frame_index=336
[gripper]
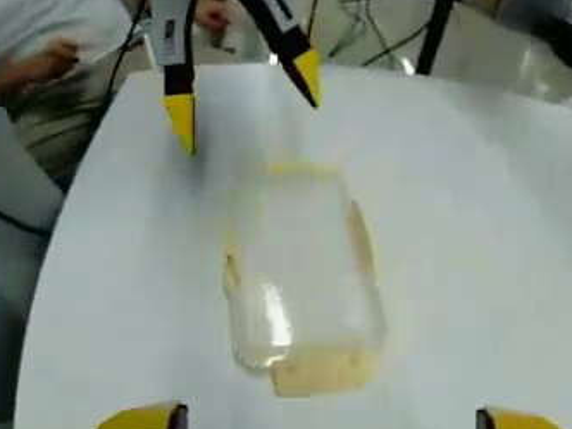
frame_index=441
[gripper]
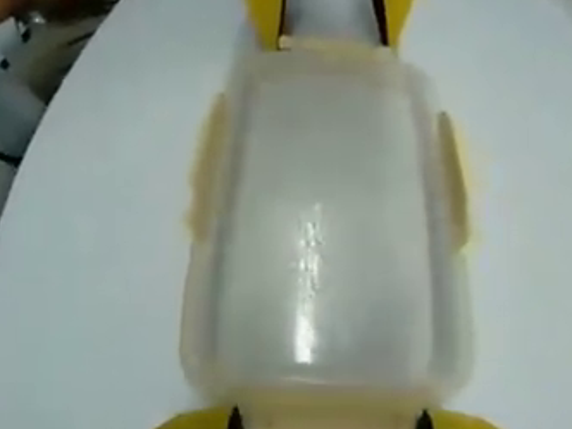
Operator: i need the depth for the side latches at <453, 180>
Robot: 5.8 inches
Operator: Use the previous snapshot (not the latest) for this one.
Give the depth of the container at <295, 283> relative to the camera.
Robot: 10.3 inches
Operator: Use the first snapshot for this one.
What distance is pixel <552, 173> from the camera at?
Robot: 15.1 inches
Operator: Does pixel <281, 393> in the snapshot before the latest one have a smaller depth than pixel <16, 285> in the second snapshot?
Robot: no
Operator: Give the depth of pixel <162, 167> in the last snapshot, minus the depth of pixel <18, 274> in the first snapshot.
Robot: -2.8 inches
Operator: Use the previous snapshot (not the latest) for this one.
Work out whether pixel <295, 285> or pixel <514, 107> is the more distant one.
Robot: pixel <514, 107>
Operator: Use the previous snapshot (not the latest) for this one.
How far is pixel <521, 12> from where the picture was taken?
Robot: 136.3 inches
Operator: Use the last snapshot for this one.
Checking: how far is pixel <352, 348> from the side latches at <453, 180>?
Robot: 3.4 inches
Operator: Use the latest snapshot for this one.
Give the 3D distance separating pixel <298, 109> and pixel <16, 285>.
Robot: 7.3 inches
